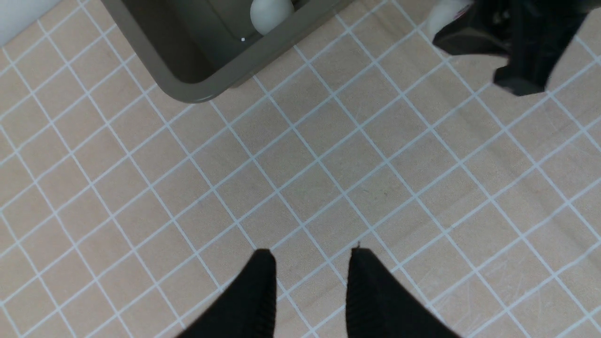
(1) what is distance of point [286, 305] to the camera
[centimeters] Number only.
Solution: 38.1
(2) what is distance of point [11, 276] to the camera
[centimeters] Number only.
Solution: 42.4
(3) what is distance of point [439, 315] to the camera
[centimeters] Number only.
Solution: 36.2
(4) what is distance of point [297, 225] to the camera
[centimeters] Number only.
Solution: 38.6
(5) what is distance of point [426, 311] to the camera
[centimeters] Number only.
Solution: 8.5
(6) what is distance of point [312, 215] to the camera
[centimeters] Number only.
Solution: 38.5
